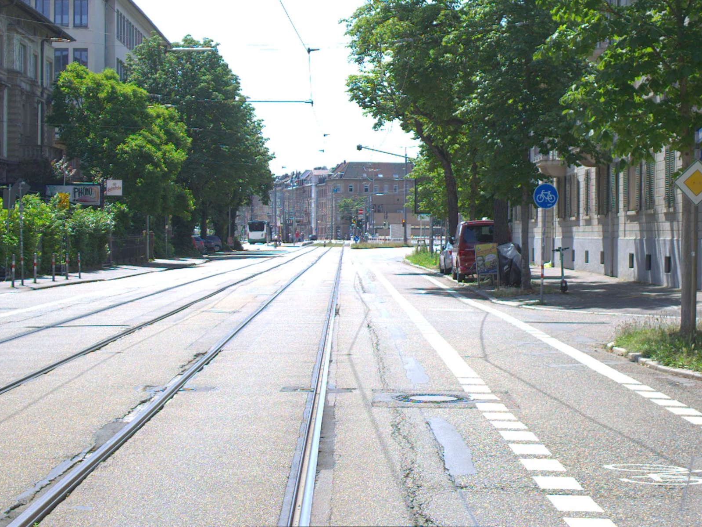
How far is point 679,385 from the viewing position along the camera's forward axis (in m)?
16.2

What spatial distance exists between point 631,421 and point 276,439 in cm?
328

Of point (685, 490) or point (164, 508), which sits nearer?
point (164, 508)

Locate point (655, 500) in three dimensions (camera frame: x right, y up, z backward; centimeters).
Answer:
(180, -140, -891)

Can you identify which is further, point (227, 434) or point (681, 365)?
point (681, 365)

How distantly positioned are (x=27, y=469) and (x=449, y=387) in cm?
614

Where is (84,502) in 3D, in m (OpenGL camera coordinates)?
(-1.57, -1.40, -8.88)

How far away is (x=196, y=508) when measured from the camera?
8533mm

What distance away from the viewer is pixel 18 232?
1907 inches

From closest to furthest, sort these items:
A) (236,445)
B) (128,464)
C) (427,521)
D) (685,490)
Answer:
(427,521) < (685,490) < (128,464) < (236,445)

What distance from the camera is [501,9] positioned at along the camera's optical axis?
122 feet

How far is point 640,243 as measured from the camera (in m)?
46.2

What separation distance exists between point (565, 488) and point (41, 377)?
8.41 metres

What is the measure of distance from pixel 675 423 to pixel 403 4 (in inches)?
1269

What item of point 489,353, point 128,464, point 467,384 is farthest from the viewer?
point 489,353

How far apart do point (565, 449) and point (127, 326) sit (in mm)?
14011

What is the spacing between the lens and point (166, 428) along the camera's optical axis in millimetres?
12166

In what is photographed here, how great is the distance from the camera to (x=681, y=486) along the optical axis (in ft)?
31.3

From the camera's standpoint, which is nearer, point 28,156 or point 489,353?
point 489,353

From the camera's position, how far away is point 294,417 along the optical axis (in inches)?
502

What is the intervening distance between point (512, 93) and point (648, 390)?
83.3 ft

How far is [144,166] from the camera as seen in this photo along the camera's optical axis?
3029 inches

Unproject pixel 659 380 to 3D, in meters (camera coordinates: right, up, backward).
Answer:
(3.41, -1.28, -16.61)
